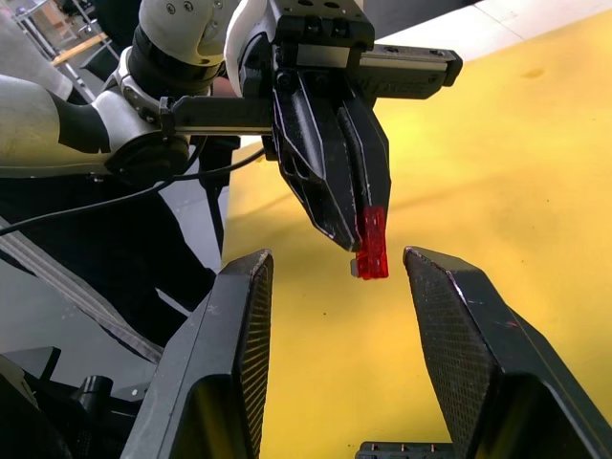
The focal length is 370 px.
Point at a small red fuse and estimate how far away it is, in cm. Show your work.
Pixel: (371, 244)
Endpoints: (370, 207), (370, 279)
Size in the image = 279 − 207 = 72 px
Actual size ≈ 2.1 cm
Depth = focal length × actual size / size in the image = 370 × 2.1 / 72 = 10.8 cm
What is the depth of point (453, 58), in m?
0.16
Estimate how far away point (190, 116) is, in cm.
15.1
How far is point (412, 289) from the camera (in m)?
0.10
